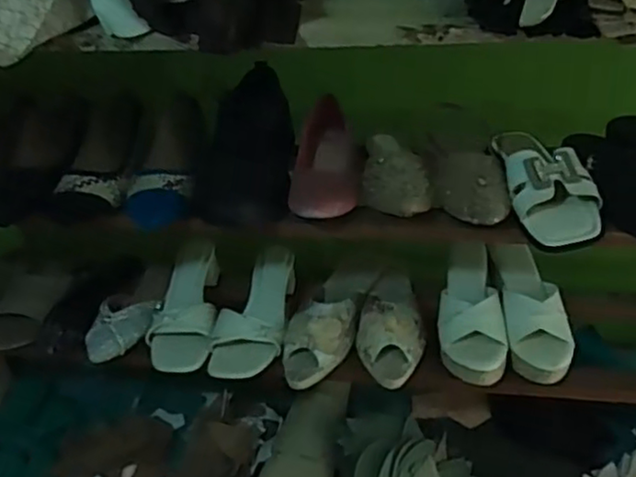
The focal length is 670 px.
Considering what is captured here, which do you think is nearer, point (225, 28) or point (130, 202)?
point (225, 28)

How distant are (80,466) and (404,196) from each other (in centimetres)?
70.9

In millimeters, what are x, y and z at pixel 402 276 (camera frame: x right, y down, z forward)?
(123, 55, 972)

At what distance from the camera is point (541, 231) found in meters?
0.68

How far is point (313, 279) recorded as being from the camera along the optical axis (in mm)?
1006

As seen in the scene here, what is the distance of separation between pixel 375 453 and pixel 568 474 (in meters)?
0.29

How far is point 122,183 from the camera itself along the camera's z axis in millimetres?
761

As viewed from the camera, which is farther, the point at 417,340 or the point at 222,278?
the point at 222,278

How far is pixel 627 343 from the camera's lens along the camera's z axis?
3.807ft

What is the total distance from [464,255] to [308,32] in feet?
1.34

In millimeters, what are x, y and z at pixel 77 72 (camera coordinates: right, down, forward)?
(-297, -206, 829)

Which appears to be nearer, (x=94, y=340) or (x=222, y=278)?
(x=94, y=340)

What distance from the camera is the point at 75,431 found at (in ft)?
3.49

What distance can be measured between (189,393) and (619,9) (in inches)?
34.75

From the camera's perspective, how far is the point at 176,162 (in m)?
0.76

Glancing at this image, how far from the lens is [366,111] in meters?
0.92

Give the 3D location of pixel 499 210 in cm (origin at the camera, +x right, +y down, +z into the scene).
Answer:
(18.3, -2.9, 66.7)

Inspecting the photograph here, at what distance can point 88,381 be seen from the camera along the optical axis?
1.15 metres

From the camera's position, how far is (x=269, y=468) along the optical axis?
0.96m

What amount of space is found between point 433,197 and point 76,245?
607mm

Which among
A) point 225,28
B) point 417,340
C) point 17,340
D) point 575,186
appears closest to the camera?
point 225,28

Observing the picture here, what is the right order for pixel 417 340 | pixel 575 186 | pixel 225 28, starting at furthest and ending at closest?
pixel 417 340, pixel 575 186, pixel 225 28

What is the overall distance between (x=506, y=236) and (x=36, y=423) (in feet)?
2.70
